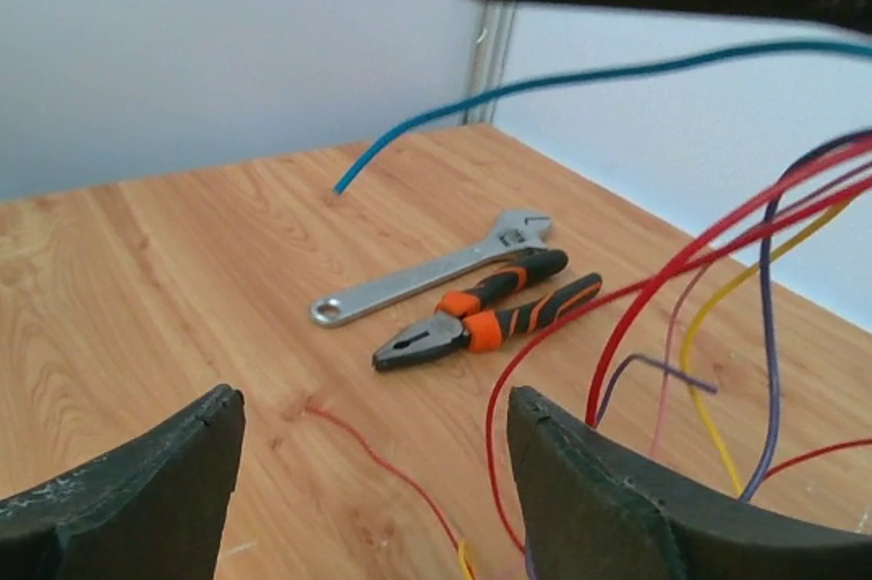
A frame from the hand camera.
- How far is the pliers displaced sideways from the gripper fingers?
- 0.059 m right
- how much to nudge the hand left or right for the wrench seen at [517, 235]
- 0.123 m right
- If the end effector travels 0.11 m straight along where it's pointed, does it stop short of the pliers?
- yes
- Report the distance the wrench lies ahead of the fingertips along the gripper's heading.
- 0.310 m
